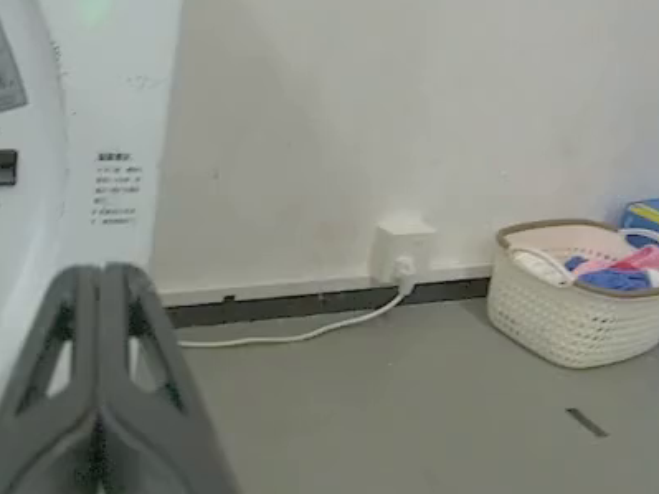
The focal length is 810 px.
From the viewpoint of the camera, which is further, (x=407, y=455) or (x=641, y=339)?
(x=641, y=339)

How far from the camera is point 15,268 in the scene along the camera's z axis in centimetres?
46.0

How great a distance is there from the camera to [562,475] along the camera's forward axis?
113.3 cm

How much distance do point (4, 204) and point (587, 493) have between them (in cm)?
89.6

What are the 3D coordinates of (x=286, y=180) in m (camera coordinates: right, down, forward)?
(-0.067, -0.096, 1.207)

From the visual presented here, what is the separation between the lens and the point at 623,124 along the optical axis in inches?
59.39

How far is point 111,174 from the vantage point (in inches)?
17.72

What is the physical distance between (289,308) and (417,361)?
0.208 metres

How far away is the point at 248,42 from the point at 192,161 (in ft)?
0.576

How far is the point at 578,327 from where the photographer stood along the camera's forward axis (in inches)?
53.97

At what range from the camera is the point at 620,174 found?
1.562m

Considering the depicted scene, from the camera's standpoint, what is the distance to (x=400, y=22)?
118.4 centimetres

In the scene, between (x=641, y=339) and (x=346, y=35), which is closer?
(x=346, y=35)

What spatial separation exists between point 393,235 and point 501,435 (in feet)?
1.113

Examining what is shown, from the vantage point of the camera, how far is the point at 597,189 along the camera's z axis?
1.554 metres

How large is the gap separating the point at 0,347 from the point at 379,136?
2.854ft

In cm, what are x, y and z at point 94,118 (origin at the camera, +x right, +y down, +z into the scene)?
(-12.9, -7.1, 42.9)

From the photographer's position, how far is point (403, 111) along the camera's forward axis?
1262 millimetres

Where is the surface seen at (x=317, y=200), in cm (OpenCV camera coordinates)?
(-2.3, -6.9, 125.3)

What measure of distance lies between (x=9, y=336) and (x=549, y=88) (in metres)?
1.109
